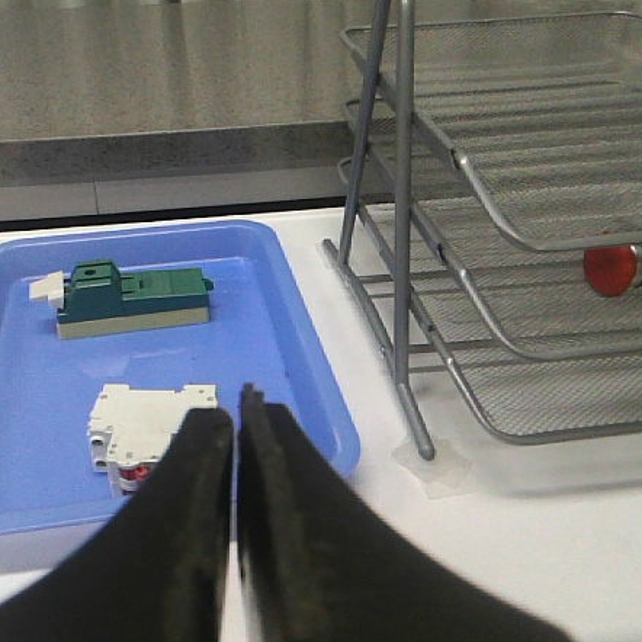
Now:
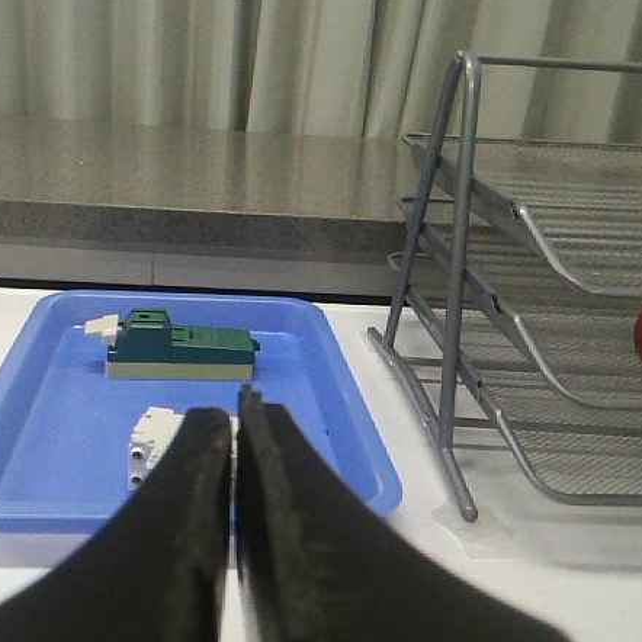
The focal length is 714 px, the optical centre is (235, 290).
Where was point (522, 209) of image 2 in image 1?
[463, 160]
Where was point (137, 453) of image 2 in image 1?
[97, 441]
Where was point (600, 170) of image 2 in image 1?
[553, 47]
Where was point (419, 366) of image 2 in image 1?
[373, 284]
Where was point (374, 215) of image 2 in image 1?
[320, 115]
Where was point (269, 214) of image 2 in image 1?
[209, 128]
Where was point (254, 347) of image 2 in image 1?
[208, 288]
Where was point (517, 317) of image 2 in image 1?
[463, 270]
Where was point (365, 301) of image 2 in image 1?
[318, 204]
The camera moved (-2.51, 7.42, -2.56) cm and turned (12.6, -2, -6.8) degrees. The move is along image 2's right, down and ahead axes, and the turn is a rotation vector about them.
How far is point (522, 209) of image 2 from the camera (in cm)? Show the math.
Same point in image 1: (463, 160)
Lens distortion: small
Corrected for the turn = (463, 160) rotated by (-12.6, 2, 6.8) degrees = (493, 347)
Parallax in y = 347 − 209 = 138 px
Pixels from centre = 347 − 290 = 57 px
Depth = (focal length × move down − pixels from centre × move ahead) / parallax = (714 × 7.42 − 57 × (-2.56)) / 138 = (5297.88 − (-145.92)) / 138 = 5443.8 / 138 = 39.4 cm
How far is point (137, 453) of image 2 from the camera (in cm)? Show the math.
Same point in image 1: (97, 441)
Lens distortion: small
Corrected for the turn = (97, 441) rotated by (-12.6, 2, 6.8) degrees = (86, 596)
Parallax in y = 596 − 453 = 143 px
Pixels from centre = 596 − 290 = 306 px
Depth = (focal length × move down − pixels from centre × move ahead) / parallax = (714 × 7.42 − 306 × (-2.56)) / 143 = (5297.88 − (-783.36)) / 143 = 6081.24 / 143 = 42.5 cm
